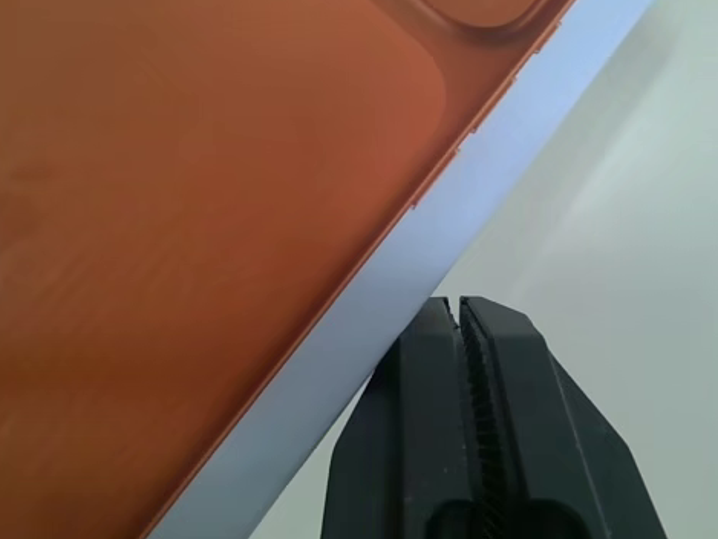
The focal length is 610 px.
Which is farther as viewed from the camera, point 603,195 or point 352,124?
point 603,195

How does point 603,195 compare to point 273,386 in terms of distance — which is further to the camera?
point 603,195

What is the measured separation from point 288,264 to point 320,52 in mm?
32

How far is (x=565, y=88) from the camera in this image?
0.273 feet

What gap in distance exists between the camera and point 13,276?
3.19 inches

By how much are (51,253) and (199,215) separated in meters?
0.020

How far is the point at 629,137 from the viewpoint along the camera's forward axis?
0.142 meters

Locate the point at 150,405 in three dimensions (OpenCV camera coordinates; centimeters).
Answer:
(-2.7, 1.8, 8.0)

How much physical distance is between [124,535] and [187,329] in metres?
0.027

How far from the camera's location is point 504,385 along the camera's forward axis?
0.069 meters

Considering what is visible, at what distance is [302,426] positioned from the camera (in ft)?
0.244

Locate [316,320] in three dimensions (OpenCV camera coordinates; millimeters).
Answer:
(-5, 7, 78)

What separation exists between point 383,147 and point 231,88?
0.023 metres

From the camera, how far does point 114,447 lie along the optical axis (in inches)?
3.09

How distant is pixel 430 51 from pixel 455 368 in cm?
4.8

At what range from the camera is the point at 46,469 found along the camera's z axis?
0.077 meters

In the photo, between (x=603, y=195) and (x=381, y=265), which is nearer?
(x=381, y=265)

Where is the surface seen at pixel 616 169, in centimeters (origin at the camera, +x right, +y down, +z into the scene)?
(6.2, -2.4, 14.1)

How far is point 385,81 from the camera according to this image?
3.56 inches

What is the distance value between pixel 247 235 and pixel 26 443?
3.8cm

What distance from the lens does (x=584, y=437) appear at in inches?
2.53
